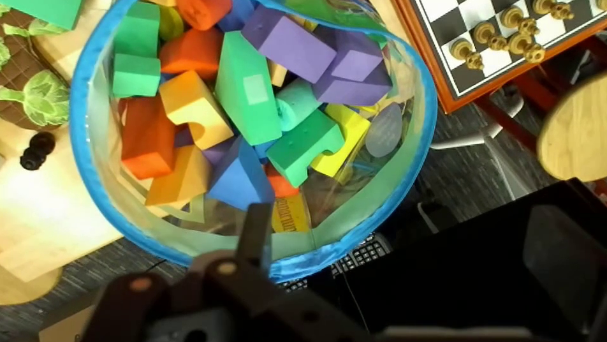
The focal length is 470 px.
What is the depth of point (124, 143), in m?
0.439
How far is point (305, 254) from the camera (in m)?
0.473
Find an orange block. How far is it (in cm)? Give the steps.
Position in the image: (190, 52)
Endpoints: (163, 46), (220, 56)
Size in pixels = sqrt((220 - 163)^2 + (56 - 46)^2) = 58 px
Real size: about 5.0 cm
Distance from the camera = focal length * real size / size in pixels = 470 * 5.0 / 58 = 40.5 cm
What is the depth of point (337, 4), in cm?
35.4
